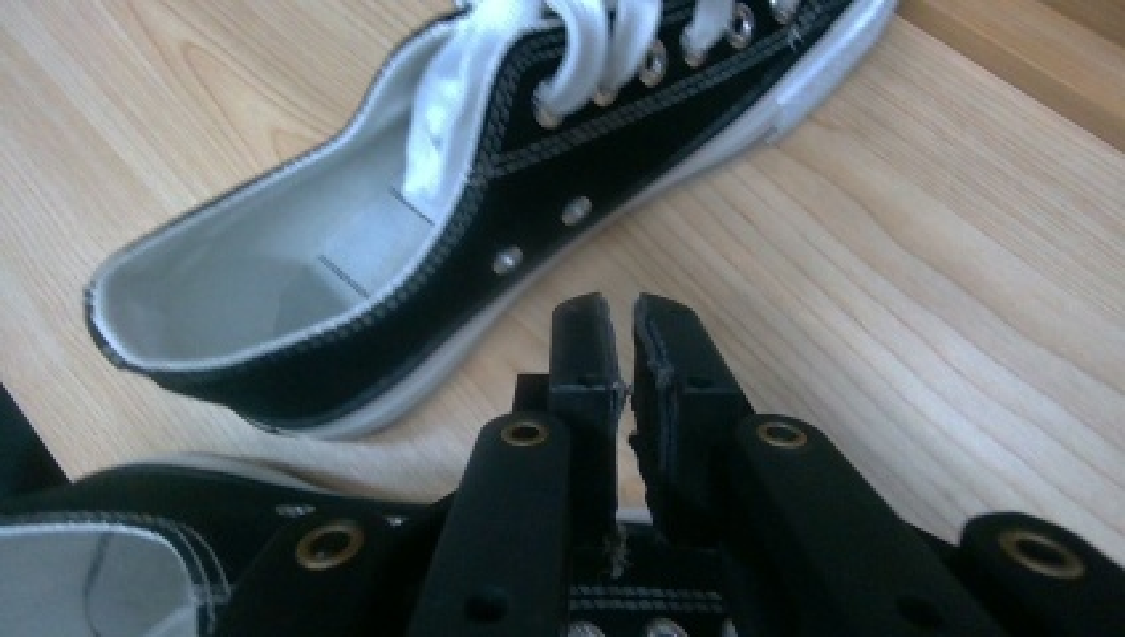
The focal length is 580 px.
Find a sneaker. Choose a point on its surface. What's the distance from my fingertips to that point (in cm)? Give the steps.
Where the fingertips would meet: at (607, 351), depth ≈ 11.2 cm
Sneaker: at (298, 306), depth ≈ 18.2 cm
Forward = object depth − fingertip depth = 18.2 − 11.2 = 7.0 cm
Right of the fingertips ≈ -9.2 cm
Down from the fingertips ≈ -1.0 cm
Distance = √(forward² + right² + down²) = √(7.0² + (-9.2)² + (-1.0)²) = 11.6 cm
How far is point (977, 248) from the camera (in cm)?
17.5
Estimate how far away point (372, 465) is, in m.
0.176
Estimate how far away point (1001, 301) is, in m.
0.170
